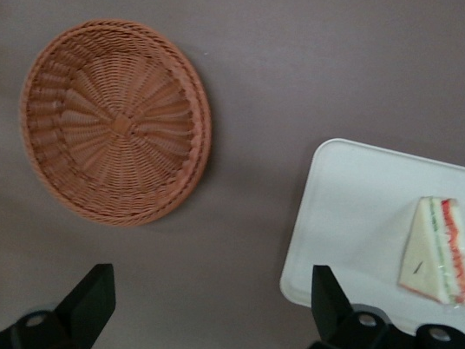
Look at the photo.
up or down, gripper frame, gripper line to the basket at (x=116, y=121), how far
Answer in cm. Roughly is fine. Leave out the unit. Positive means down.
-5
Quick sanity check: is the sandwich closer than 20cm to the end effector tips?
No.
left/right distance from the fingertips to the basket
Answer in cm. Roughly is fine. Leave out the unit. Use signs: + is left.
+18
Say whether the arm needs to shift left or right to align with the tray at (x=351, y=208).
right
What depth would a depth sensor at the camera report for the tray? Answer in cm. Roughly is fine. Leave out the unit.
50
how far do the fingers have to go forward to get to the basket
Answer in cm. Roughly is fine. Leave out the unit.
37
